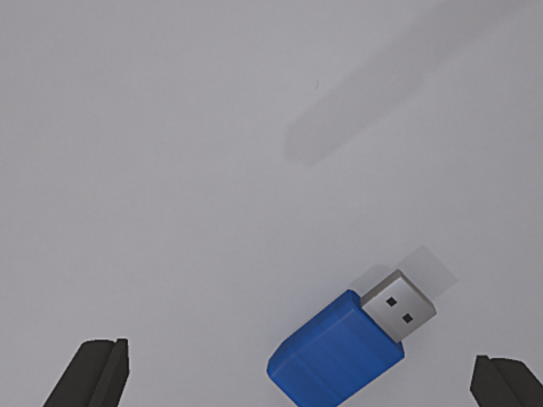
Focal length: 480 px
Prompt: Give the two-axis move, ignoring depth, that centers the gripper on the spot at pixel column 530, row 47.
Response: 1.9 inches to the right and 2.1 inches up

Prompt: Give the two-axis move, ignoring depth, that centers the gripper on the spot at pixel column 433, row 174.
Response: 1.3 inches to the right and 1.0 inches up

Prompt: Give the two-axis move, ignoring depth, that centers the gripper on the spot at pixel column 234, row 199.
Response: 0.5 inches to the left and 0.7 inches up

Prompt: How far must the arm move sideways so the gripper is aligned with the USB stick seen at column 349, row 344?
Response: 0.5 inches to the right

